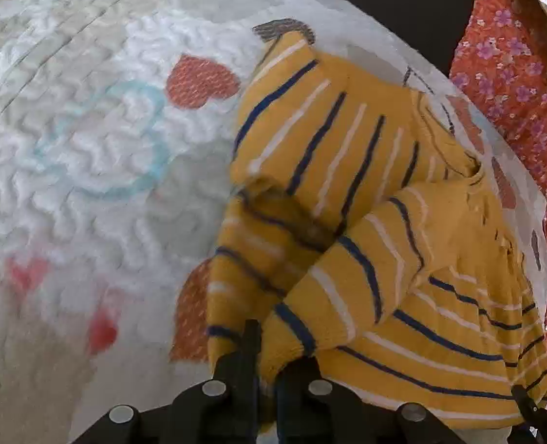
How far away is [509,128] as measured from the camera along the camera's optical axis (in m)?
0.440

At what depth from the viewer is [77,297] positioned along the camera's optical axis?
131mm

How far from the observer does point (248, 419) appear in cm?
6.3

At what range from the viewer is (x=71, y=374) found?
11.5 centimetres

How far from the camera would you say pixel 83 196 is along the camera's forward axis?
0.151 metres

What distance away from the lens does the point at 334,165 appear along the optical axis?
7.79 inches

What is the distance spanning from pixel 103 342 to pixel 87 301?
0.92 inches

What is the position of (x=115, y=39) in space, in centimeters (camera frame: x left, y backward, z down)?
(12.9, -19.1, -15.7)

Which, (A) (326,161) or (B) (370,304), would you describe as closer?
(B) (370,304)

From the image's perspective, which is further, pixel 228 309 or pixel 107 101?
pixel 107 101

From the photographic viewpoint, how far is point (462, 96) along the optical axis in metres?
0.423

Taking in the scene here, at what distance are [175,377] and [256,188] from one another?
116 mm

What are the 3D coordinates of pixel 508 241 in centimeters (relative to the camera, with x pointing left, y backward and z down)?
(-31.7, -31.3, 1.8)

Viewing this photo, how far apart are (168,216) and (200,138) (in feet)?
0.205

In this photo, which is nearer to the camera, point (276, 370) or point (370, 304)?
point (276, 370)

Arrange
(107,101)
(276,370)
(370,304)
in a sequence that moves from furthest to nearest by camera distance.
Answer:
(107,101) > (370,304) > (276,370)

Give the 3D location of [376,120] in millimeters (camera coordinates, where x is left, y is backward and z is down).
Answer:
(-89, -240, -89)

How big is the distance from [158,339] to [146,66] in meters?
0.197

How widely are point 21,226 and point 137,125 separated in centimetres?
10.0

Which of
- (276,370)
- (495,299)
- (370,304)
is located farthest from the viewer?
(495,299)

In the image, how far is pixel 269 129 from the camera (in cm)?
17.7

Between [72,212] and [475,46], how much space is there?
578mm

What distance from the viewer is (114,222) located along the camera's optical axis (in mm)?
155
